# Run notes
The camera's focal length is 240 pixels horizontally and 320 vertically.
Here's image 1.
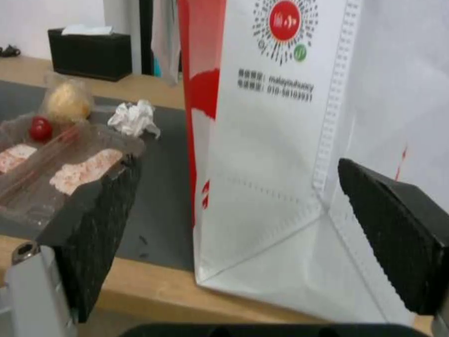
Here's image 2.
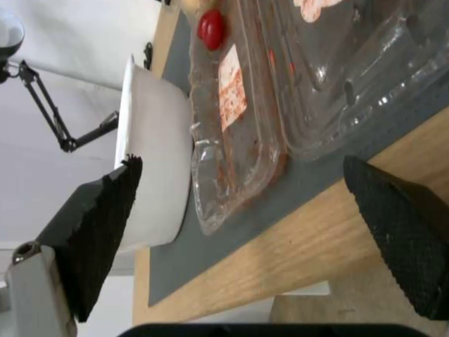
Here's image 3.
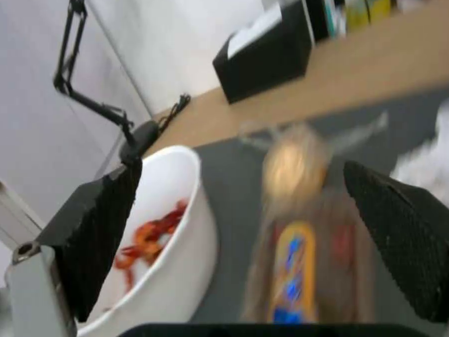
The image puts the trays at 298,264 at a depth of twenty-three centimetres.
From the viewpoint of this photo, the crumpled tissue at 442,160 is twenty-one centimetres away.
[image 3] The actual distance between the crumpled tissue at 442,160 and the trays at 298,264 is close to fourteen centimetres.
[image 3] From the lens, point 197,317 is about twenty-nine centimetres away.
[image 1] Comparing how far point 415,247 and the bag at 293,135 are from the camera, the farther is the bag at 293,135.
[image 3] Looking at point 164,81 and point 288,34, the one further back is point 164,81.
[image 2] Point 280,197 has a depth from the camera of seventeen centimetres.
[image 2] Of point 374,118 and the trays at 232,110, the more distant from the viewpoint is the trays at 232,110.
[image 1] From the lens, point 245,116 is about twenty centimetres away.
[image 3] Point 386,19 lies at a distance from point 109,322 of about fifty-nine centimetres.
